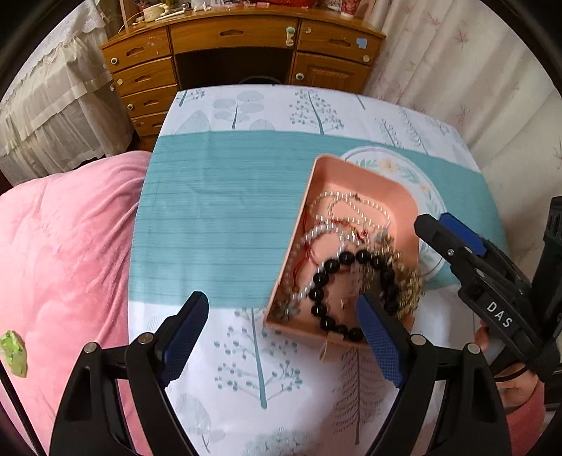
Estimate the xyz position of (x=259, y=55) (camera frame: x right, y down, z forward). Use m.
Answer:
(-0.086, -0.764, 0.664)

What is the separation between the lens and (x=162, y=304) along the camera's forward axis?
0.617 ft

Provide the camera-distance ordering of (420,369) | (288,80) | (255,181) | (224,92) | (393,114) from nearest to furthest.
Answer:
(420,369) < (255,181) < (224,92) < (393,114) < (288,80)

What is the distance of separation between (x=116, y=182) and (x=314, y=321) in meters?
0.468

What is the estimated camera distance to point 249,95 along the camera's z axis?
30.3 cm

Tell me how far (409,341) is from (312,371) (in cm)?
14.5

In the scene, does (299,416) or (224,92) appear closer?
(299,416)

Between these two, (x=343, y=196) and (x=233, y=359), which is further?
(x=343, y=196)

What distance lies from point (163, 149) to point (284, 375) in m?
0.314

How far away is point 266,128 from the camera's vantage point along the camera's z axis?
0.909 feet

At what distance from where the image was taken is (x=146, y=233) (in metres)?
0.210

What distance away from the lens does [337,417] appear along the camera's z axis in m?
0.163

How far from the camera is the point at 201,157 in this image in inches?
9.85

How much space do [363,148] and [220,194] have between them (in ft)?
0.700

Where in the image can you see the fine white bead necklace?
(355,210)

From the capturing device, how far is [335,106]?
0.314 m

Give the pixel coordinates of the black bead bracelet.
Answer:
(337, 281)

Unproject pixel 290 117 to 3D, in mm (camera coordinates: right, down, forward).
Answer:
(17, -182, 290)

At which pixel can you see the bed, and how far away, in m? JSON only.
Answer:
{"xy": [218, 218], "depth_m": 0.225}

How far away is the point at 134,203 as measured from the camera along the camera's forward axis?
388 millimetres
